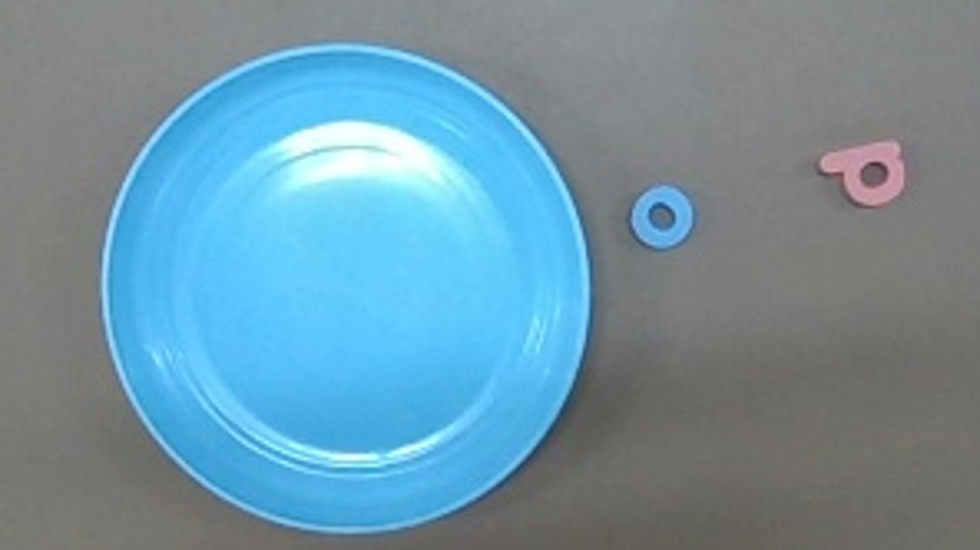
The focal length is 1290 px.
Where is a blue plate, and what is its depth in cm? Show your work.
Pixel: (349, 246)
Opposite edges: (104, 289), (587, 289)
Size in pixels = 587 − 104 = 483 px
Physical size ≈ 19.7 cm
Distance = focal length × physical size / size in pixels = 1290 × 19.7 / 483 = 52.6 cm
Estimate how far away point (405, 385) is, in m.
0.536
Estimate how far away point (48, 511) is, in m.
0.558
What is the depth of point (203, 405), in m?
0.538
